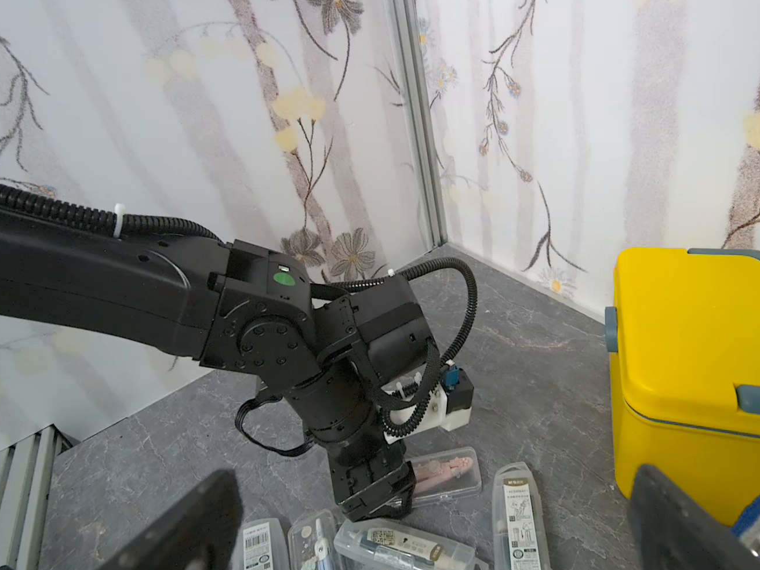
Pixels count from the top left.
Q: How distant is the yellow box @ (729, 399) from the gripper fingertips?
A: Approximately 30.3 cm
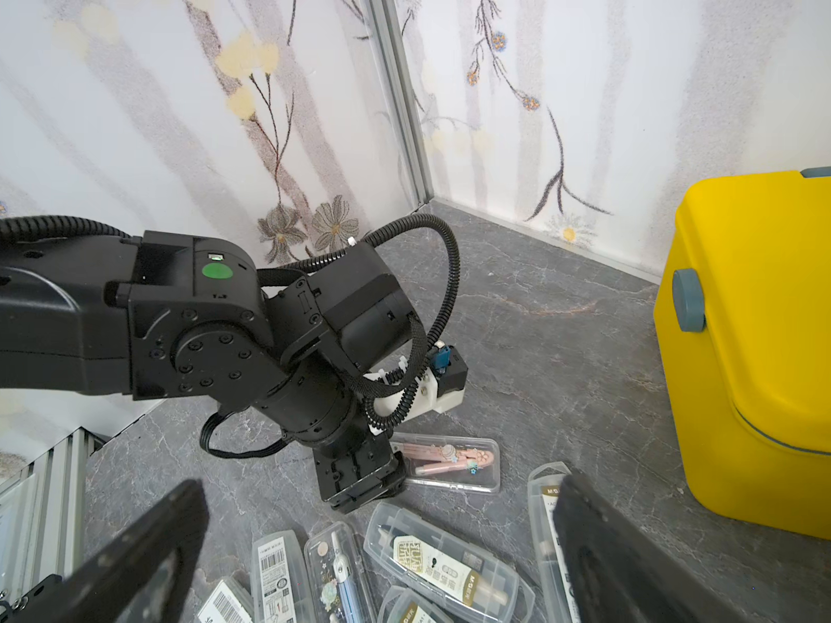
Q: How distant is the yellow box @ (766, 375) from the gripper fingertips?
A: Approximately 23.6 cm
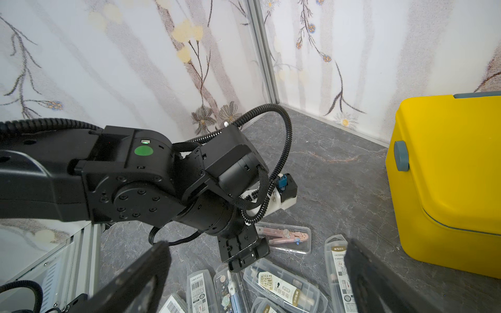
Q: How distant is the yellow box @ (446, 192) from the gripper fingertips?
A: Approximately 24.5 cm
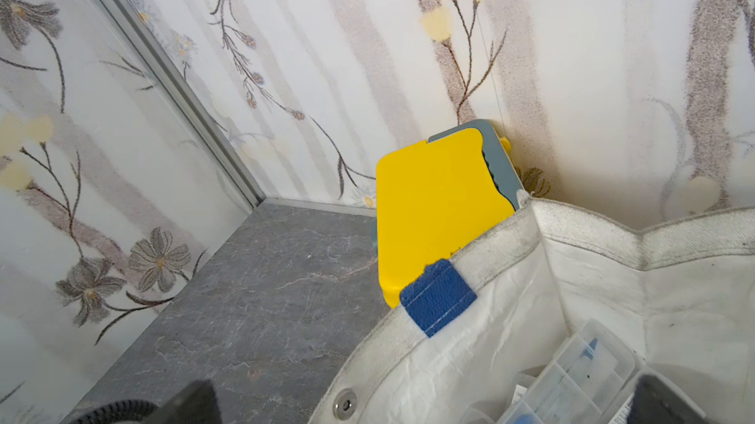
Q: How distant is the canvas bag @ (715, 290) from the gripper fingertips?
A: Approximately 21.7 cm
